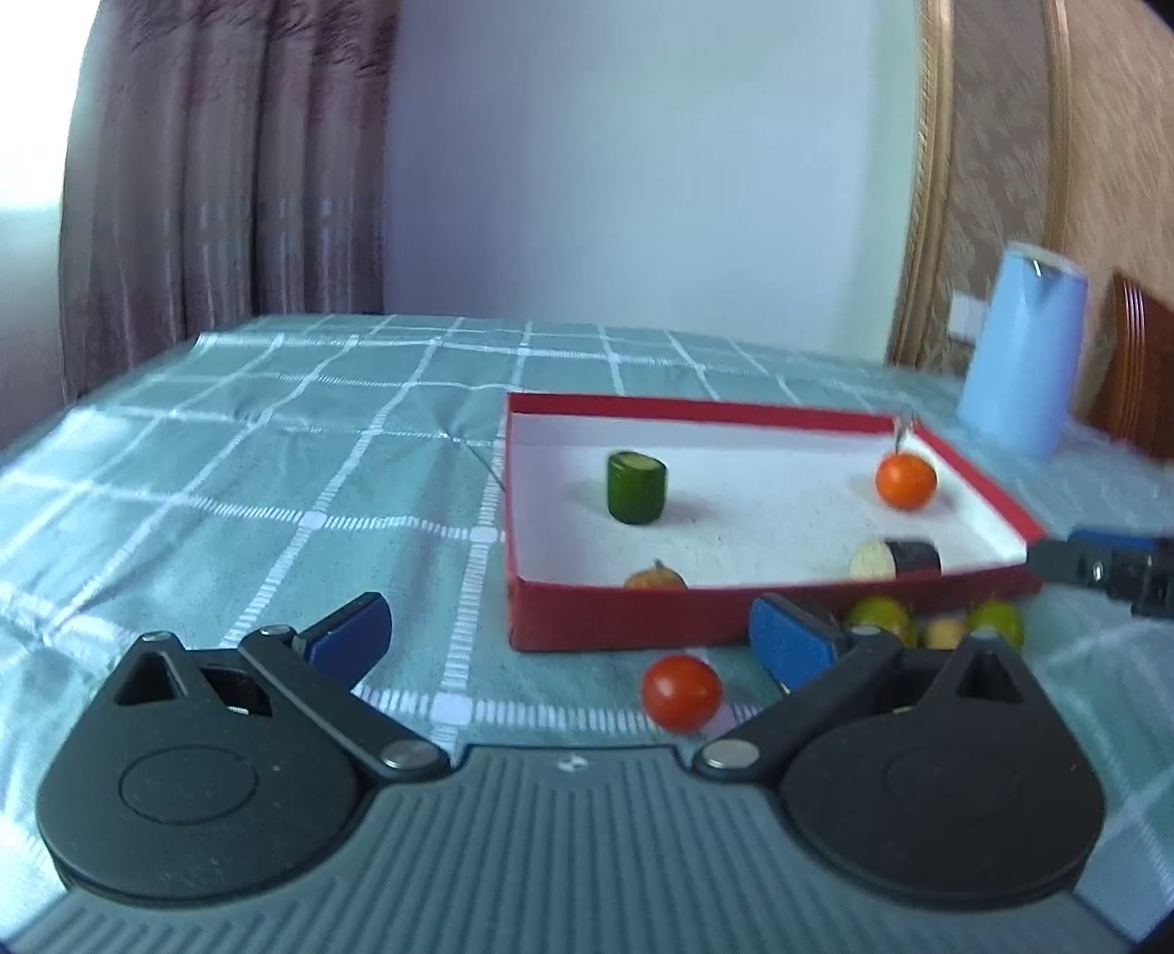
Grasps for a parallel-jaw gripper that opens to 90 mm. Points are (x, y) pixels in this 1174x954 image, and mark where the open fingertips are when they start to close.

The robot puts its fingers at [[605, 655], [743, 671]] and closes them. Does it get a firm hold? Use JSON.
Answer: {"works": false, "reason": "slips"}

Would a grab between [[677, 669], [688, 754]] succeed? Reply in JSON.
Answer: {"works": true}

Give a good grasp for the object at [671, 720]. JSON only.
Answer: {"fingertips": [[599, 673], [752, 743]]}

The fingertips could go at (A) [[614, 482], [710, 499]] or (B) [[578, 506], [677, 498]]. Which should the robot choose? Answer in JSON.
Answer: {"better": "B", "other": "slips"}

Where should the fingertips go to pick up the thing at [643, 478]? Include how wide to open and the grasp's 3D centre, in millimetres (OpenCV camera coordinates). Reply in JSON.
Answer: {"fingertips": [[580, 495], [682, 512]], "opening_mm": 54, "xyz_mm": [30, 20, 283]}

